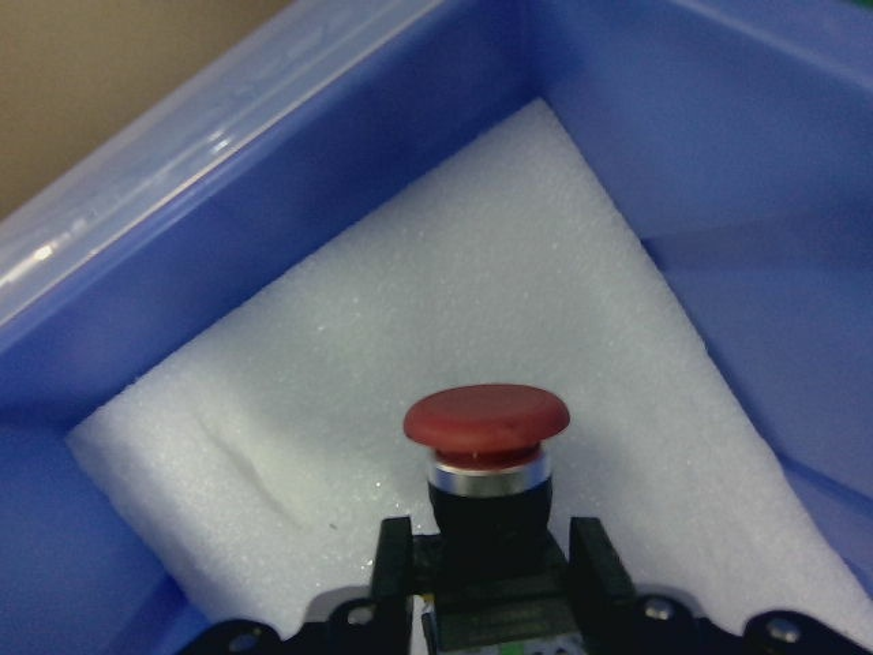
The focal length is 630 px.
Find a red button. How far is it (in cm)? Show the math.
Location: (478, 426)
Edge pixels: (406, 432), (569, 419)
Span in pixels = √((569 − 406)² + (432 − 419)²) = 164 px
Physical span ≈ 4.1 cm
Distance from the camera = focal length × physical span / span in pixels = 630 × 4.1 / 164 = 15.8 cm
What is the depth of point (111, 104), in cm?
19.4
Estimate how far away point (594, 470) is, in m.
0.19
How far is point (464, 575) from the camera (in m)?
0.14
